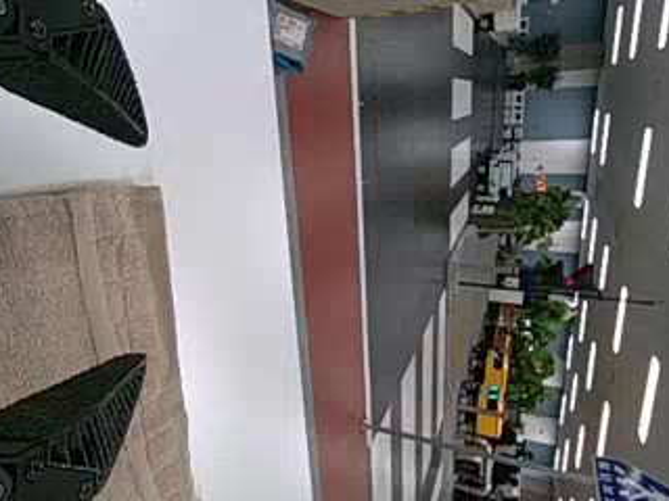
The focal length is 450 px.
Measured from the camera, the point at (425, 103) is 468 cm away.
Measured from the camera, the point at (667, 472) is 516 cm away.
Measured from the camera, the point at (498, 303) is 1273 cm away.
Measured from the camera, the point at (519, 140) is 1345 cm away.
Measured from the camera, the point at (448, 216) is 654 cm away.
